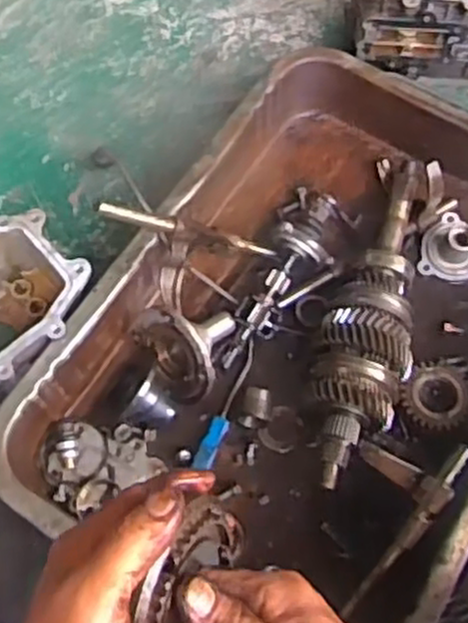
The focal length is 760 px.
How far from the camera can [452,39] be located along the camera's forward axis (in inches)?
37.02

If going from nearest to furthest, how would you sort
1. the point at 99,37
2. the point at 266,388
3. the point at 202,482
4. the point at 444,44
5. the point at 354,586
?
the point at 202,482
the point at 354,586
the point at 266,388
the point at 444,44
the point at 99,37

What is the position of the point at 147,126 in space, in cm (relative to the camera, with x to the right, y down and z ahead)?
(-11.6, -24.8, 99.7)

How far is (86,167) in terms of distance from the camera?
97.4cm

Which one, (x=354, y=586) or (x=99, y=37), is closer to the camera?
(x=354, y=586)

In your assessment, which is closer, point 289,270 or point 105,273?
point 105,273

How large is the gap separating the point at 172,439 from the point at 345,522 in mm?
200

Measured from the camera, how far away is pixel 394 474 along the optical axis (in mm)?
724

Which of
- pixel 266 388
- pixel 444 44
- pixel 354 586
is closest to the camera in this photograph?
pixel 354 586

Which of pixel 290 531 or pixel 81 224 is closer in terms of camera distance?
pixel 290 531

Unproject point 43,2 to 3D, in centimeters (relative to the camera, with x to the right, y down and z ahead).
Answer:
(-28.4, -46.2, 109.9)

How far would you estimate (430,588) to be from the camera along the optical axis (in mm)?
702

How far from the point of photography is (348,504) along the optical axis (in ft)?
2.667

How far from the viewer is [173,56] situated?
3.421 feet

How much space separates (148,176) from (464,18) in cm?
42.7

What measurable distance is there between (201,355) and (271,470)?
0.508 feet

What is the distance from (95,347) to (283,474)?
250mm

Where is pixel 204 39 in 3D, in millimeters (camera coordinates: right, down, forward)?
(-42, -385, 1054)

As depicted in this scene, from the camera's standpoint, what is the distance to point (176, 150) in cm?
98.0

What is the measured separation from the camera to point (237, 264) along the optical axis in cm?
92.6

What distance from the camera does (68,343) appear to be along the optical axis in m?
0.779

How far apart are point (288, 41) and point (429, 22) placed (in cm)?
21.5

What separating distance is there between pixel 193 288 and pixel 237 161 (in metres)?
0.166
